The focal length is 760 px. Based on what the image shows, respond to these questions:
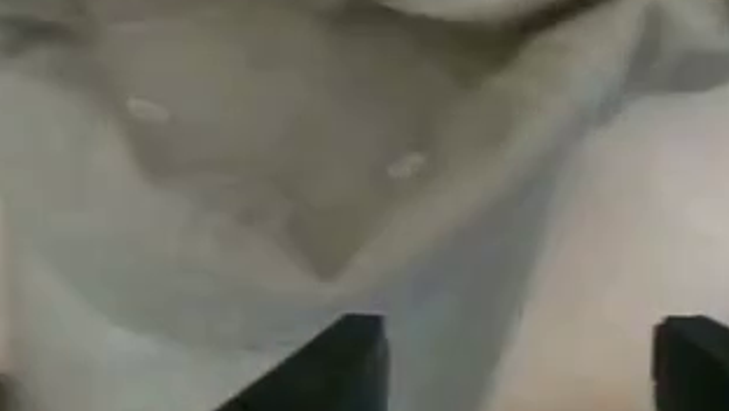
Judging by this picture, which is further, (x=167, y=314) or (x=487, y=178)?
(x=167, y=314)

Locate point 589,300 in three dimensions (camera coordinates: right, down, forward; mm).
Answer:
(66, 27, 214)

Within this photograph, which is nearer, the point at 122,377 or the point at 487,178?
the point at 487,178

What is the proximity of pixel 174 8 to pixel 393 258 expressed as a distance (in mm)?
95

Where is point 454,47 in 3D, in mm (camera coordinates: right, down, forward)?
(24, -41, 198)

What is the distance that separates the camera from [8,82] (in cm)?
18.7

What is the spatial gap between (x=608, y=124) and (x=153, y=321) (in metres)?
0.130

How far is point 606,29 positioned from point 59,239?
13.2cm

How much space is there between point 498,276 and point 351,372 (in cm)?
12.2

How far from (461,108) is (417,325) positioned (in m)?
0.055

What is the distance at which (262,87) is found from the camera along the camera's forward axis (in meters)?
0.208

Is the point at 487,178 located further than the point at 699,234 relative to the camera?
No

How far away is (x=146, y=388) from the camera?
19.5 cm

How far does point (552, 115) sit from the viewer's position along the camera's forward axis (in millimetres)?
152

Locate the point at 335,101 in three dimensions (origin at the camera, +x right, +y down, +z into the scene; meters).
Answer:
(-0.007, -0.028, 0.205)

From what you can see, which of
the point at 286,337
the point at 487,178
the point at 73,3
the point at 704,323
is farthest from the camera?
the point at 73,3

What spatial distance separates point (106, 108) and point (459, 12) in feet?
0.302

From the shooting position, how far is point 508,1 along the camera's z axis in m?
0.174

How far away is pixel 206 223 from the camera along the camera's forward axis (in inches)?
7.39

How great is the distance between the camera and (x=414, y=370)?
200mm

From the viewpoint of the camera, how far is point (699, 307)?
210 mm

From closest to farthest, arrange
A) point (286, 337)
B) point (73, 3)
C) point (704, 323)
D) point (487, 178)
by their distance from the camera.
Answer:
point (704, 323) → point (487, 178) → point (286, 337) → point (73, 3)

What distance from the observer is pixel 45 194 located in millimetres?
183
